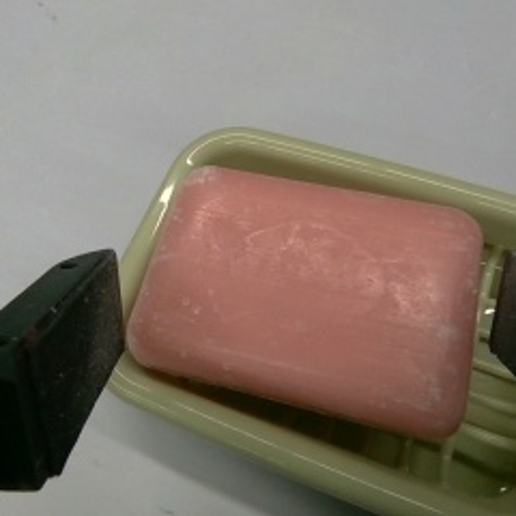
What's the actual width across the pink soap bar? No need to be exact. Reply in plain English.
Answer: To grasp the pink soap bar, the gripper must open about 51 millimeters.
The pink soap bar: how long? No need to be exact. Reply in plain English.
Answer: Tip to tip, the pink soap bar measures about 75 millimeters.
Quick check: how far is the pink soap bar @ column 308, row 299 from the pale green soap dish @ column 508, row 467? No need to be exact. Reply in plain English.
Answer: The straight-line distance between the pink soap bar @ column 308, row 299 and the pale green soap dish @ column 508, row 467 is 66 millimeters.
